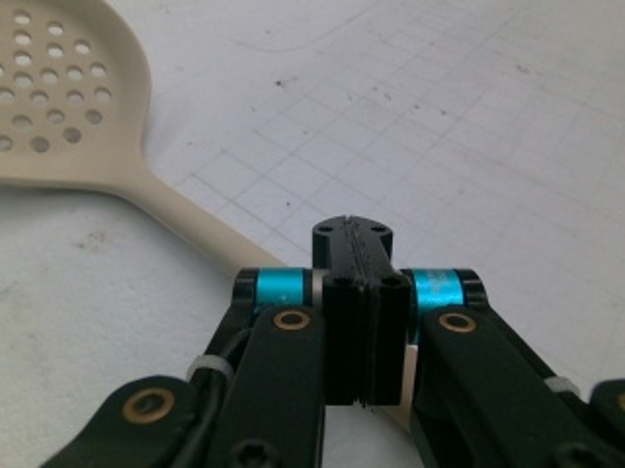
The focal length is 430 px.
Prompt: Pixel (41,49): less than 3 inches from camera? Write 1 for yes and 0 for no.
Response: 0

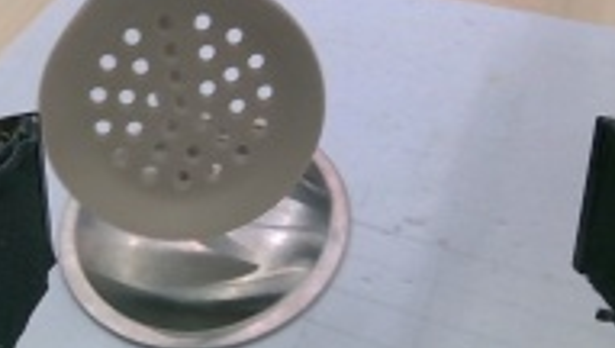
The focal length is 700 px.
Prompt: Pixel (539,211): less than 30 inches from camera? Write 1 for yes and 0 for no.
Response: 1

